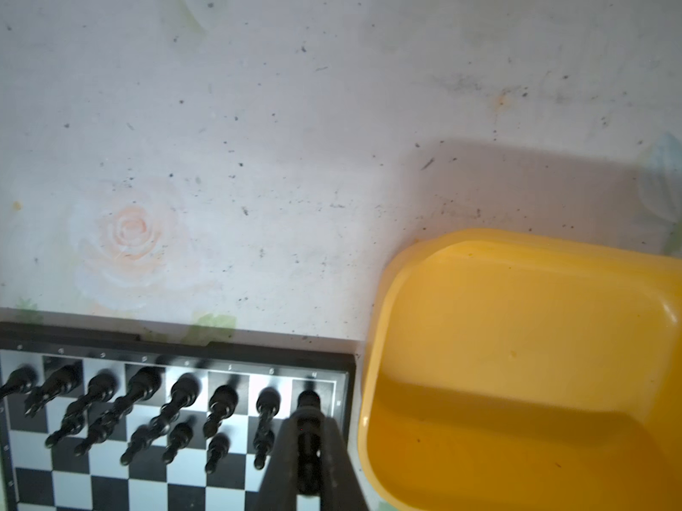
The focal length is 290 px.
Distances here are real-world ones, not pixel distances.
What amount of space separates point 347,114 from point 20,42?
22.8 cm

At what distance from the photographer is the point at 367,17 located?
199mm

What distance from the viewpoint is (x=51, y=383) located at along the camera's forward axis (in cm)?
17.7

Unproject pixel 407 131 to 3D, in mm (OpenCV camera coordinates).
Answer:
(44, -80, 210)

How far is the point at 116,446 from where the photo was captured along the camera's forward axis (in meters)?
0.201

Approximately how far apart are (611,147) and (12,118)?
0.419 metres

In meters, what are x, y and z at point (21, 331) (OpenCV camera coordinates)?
(-0.241, 0.053, 0.186)

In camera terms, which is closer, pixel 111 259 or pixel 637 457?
pixel 111 259

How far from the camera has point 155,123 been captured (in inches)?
7.58

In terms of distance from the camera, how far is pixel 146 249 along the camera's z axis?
0.201 metres

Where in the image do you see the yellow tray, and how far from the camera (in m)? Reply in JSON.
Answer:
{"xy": [526, 353], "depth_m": 0.234}

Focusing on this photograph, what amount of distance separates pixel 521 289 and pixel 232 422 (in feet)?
0.774

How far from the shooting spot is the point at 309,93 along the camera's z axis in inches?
7.88

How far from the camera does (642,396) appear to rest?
0.806 feet

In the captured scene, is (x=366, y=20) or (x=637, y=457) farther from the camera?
(x=637, y=457)

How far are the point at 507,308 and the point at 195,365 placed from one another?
236 millimetres

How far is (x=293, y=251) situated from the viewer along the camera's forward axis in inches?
8.33
